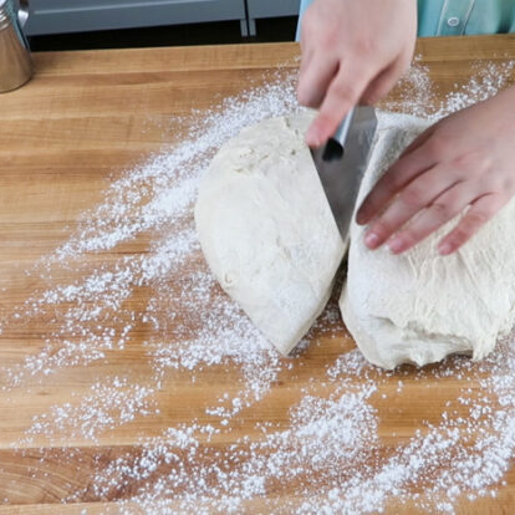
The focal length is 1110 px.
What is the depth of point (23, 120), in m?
1.136
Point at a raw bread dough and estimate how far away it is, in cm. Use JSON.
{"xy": [437, 284], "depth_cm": 94.6}
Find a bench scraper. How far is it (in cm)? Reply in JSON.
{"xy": [346, 163], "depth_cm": 95.6}
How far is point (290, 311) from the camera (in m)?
0.962
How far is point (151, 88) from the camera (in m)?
1.161
